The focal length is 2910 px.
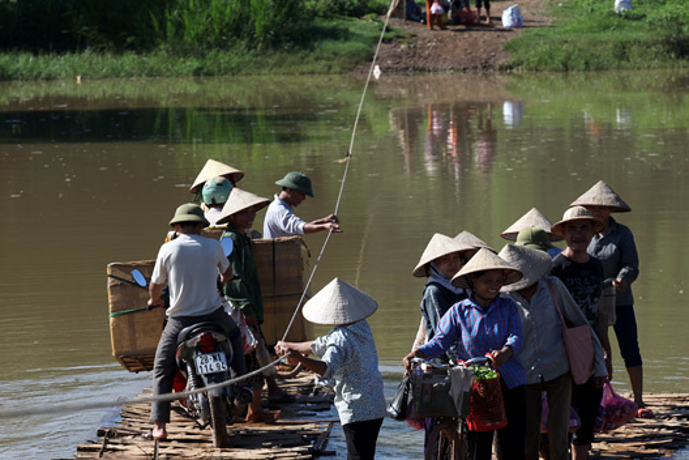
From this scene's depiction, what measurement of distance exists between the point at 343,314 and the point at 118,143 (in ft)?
108

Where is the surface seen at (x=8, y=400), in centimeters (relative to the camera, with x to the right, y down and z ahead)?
(-221, 112, 1914)

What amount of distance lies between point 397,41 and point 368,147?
25.9 meters

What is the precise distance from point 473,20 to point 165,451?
56.2 metres

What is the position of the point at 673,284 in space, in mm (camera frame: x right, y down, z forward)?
(2778, 457, 24528)

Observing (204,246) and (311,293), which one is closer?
(204,246)

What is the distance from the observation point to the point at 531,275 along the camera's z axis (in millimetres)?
13283

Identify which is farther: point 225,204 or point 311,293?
point 311,293

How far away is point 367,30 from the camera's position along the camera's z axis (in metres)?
72.1

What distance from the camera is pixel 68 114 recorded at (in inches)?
2135

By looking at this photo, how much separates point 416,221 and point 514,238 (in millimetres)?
14741

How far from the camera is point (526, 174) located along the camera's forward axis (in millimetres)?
37157

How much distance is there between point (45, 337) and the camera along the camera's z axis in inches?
889

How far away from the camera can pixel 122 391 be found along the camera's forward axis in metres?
19.5

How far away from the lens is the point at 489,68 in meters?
67.4

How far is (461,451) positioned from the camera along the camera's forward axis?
13461 mm

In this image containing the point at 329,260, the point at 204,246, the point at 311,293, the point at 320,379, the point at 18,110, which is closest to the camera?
the point at 320,379

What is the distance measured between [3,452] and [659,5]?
56.4 meters

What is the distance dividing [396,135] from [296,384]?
90.2 ft

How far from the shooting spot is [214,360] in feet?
51.7

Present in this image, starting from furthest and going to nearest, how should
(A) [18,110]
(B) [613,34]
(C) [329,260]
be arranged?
(B) [613,34]
(A) [18,110]
(C) [329,260]

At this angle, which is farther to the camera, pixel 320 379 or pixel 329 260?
pixel 329 260

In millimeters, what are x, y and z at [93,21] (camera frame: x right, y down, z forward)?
(-6267, -5192, 72735)
